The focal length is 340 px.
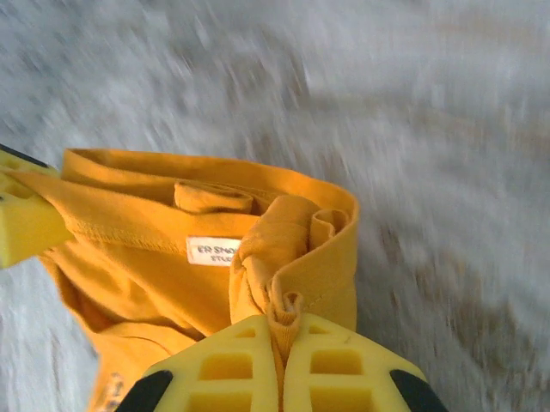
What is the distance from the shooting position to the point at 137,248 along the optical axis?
6.46 inches

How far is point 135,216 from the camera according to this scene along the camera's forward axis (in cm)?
16.0

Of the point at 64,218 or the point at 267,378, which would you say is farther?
the point at 64,218

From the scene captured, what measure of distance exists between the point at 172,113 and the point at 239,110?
0.09m

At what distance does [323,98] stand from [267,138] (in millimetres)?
51

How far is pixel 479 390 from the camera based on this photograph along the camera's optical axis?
149 millimetres

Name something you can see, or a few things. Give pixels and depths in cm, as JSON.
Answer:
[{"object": "little white neck label", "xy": [216, 251], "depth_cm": 15.9}]

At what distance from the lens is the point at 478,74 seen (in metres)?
0.17

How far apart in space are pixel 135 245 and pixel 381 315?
13.3cm

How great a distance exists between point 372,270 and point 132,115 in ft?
1.06

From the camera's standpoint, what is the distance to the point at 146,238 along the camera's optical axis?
0.534 feet

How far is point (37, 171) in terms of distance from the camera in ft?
0.58

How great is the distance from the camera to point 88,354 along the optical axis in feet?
1.12

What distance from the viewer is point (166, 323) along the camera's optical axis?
18.1 centimetres

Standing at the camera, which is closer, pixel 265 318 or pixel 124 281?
pixel 265 318

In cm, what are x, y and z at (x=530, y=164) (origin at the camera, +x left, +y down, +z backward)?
(-11.8, -2.0, -15.4)

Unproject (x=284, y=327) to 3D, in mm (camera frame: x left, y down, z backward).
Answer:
(-2, 29, -80)

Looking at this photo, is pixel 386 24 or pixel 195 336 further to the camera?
pixel 386 24
